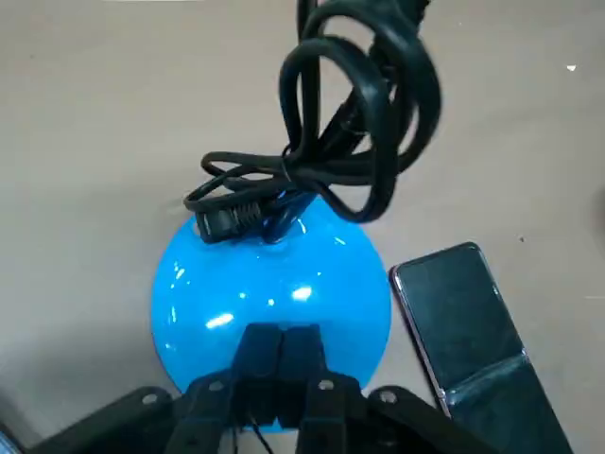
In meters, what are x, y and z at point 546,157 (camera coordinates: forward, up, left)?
(0.316, 0.064, -0.211)

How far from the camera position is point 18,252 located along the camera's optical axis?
0.618 feet

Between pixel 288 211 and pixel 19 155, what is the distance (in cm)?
16.2

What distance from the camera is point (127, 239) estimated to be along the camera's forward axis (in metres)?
0.204

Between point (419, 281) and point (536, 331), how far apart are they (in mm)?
101

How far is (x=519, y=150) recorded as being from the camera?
0.309 meters

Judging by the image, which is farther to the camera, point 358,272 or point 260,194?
point 358,272

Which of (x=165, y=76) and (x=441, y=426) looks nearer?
(x=441, y=426)

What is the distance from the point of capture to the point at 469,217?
0.899ft

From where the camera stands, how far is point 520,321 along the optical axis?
25.9 cm

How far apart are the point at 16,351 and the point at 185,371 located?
0.080 meters

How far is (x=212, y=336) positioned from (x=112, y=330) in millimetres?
51

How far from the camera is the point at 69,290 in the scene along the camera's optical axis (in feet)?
0.621

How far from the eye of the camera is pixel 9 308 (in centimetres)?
18.0

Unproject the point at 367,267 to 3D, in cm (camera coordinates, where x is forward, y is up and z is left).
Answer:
(23.0, -2.3, -3.9)

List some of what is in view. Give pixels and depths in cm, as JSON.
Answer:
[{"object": "lamp", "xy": [272, 295], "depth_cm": 21.4}, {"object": "black phone", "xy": [467, 327], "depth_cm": 23.9}]

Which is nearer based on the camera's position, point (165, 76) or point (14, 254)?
point (14, 254)

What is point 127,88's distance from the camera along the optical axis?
23.1cm
